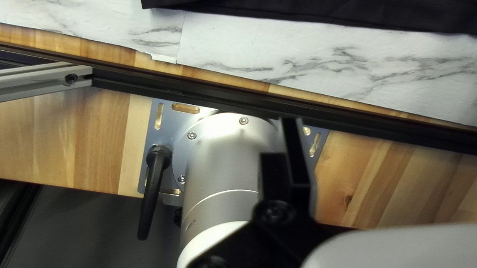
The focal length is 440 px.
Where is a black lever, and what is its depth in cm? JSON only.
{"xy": [160, 155], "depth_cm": 45.5}
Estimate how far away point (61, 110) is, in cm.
44.1
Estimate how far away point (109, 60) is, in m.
0.41
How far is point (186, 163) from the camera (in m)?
0.47
